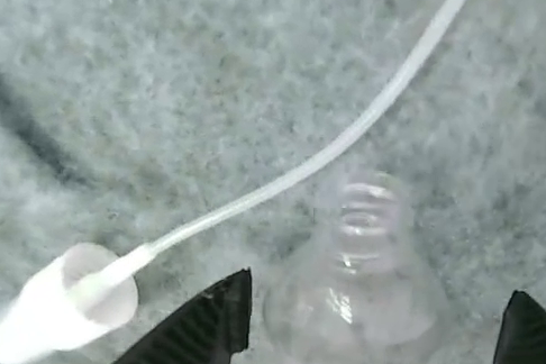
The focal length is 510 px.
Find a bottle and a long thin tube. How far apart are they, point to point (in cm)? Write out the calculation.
Bottle: pixel (354, 308), depth: about 14.2 cm
Long thin tube: pixel (142, 255), depth: about 13.4 cm
Gap in the image plane: about 5.9 cm
Depth gap = 14.2 - 13.4 = 0.8 cm
Total distance = sqrt(gap in the image plane^2 + depth gap^2) = sqrt(5.9^2 + 0.8^2) = 6.0 cm
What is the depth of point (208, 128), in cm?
12.3
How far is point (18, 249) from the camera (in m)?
0.14
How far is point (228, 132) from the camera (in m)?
0.12
